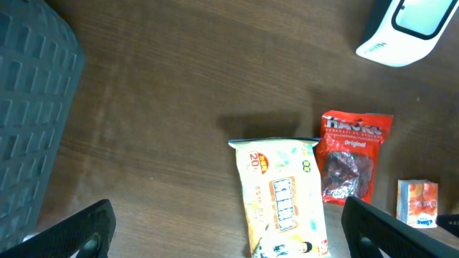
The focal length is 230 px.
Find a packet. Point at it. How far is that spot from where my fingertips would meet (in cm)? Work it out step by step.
Where the fingertips would meet: pixel (227, 211), depth: about 9.5 cm
Packet: pixel (280, 174), depth: about 34.3 cm
Forward = object depth - fingertip depth = 34.3 - 9.5 = 24.8 cm
Right of the fingertips: about 7.5 cm
Down from the fingertips: about 3.3 cm
Total distance = sqrt(forward^2 + right^2 + down^2) = sqrt(24.8^2 + 7.5^2 + 3.3^2) = 26.1 cm
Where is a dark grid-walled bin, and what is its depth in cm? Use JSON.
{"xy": [41, 56], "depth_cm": 23.8}
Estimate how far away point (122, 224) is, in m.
0.365
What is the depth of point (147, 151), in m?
0.365
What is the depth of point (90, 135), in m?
0.357
